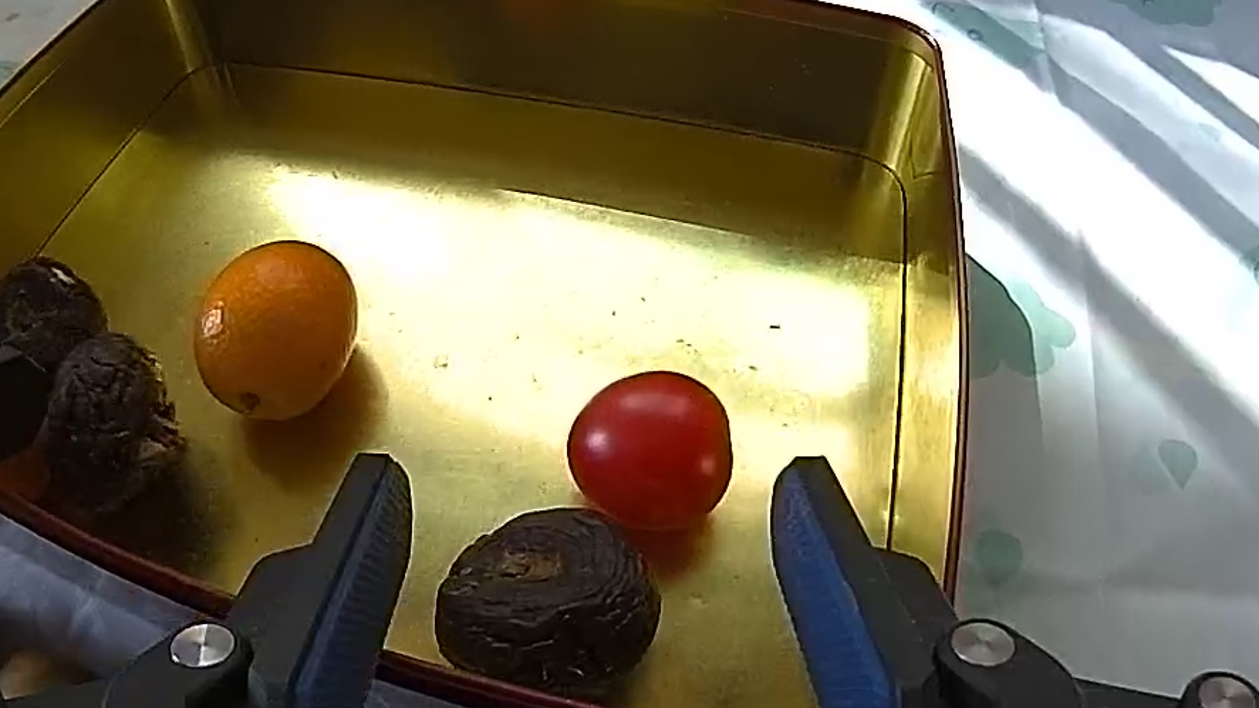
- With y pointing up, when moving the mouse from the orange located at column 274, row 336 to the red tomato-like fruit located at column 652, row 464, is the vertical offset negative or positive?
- Negative.
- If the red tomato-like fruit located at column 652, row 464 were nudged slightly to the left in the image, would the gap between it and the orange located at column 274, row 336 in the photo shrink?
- Yes.
